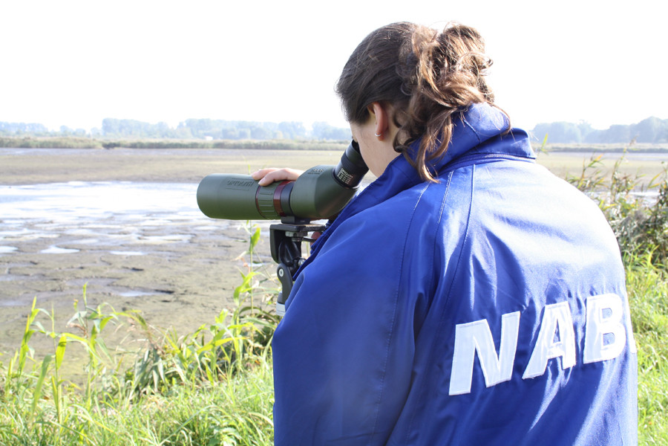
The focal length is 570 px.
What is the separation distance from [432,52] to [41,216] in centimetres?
998

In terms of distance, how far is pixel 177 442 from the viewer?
93.8 inches

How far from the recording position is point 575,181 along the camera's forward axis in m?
5.26

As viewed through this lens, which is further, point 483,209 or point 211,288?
point 211,288

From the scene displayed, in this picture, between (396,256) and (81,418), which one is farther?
(81,418)

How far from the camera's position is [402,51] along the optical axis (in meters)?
1.11

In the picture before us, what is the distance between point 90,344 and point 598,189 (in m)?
5.29

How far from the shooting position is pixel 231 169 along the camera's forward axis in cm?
2036

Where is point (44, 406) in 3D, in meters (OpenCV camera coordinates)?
(-1.35, 0.85, 2.66)

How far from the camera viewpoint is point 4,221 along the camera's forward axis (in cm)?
910

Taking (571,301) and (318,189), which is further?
(318,189)

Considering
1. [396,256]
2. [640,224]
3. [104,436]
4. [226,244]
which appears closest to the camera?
[396,256]

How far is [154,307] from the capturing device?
17.5 feet

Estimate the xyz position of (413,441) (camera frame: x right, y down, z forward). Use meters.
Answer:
(0.13, 0.35, 0.93)

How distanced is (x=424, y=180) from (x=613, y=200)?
5.20 meters

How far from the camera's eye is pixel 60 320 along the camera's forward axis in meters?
5.03

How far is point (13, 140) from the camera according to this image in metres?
40.6

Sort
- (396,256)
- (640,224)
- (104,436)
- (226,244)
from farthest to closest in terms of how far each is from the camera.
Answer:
(226,244) → (640,224) → (104,436) → (396,256)

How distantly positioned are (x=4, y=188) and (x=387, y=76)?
14.9 m

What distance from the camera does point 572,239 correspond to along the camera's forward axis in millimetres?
1013

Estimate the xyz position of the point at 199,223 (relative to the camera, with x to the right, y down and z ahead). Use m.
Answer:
(-2.26, 0.01, 9.59)

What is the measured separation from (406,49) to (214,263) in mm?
6197

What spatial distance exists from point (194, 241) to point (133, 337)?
363 centimetres
